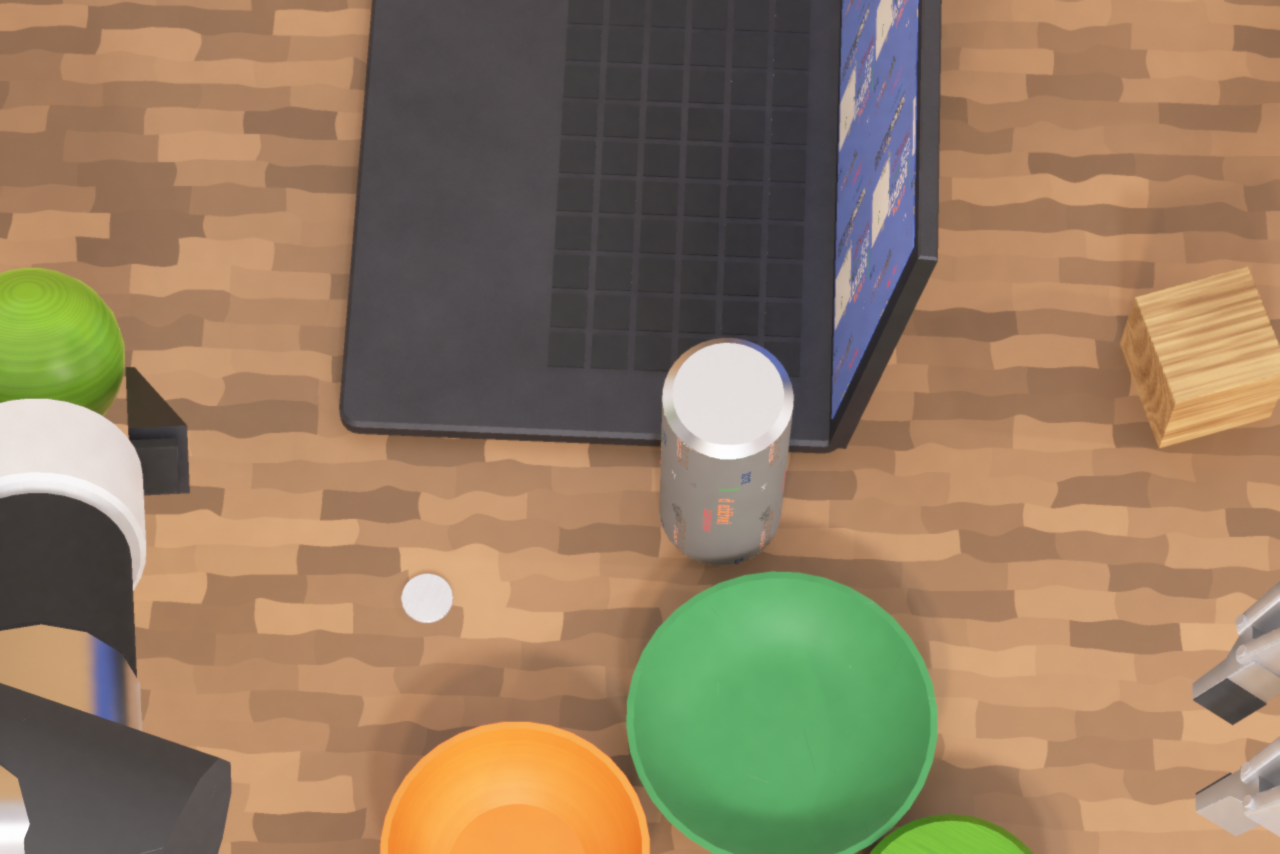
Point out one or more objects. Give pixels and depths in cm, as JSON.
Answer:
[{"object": "can", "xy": [724, 450], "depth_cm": 147.3}, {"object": "coin", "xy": [427, 598], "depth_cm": 158.6}]

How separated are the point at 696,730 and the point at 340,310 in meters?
0.253

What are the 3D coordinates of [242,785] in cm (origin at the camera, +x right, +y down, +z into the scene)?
(-16.9, 15.2, 155.6)

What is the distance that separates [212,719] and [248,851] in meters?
0.061

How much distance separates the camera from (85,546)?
1.342 metres

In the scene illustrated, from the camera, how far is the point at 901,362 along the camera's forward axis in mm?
1632

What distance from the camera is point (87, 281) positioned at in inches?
64.75

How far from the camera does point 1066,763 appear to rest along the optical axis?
5.124ft

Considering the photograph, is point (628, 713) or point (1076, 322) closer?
point (628, 713)

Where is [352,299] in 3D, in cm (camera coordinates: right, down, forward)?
(-12.8, -5.7, 162.9)

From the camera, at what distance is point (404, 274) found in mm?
1634

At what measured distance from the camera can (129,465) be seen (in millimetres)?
1395

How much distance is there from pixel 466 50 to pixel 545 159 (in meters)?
0.066

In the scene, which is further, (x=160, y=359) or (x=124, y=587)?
(x=160, y=359)

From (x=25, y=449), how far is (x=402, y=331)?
291mm

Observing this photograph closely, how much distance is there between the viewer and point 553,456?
161.4cm

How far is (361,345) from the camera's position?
1620 mm

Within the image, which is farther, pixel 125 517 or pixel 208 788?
pixel 125 517
